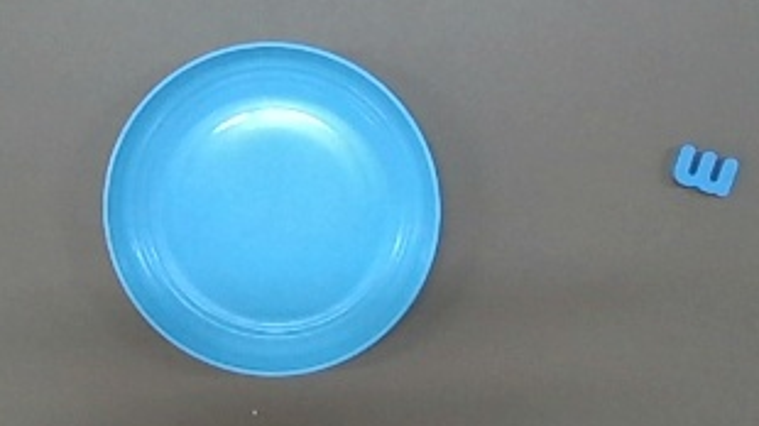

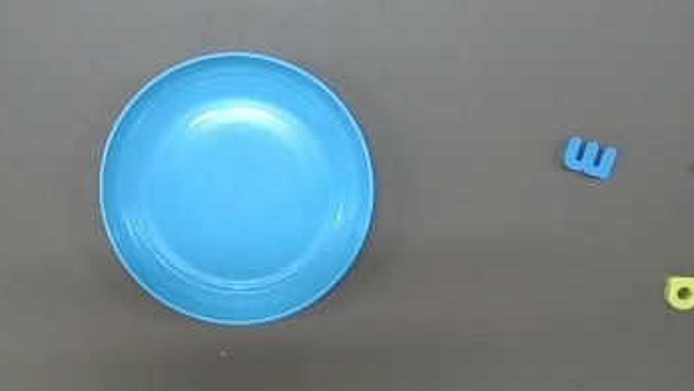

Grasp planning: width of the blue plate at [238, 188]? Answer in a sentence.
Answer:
The width of the blue plate at [238, 188] is 7.8 inches.
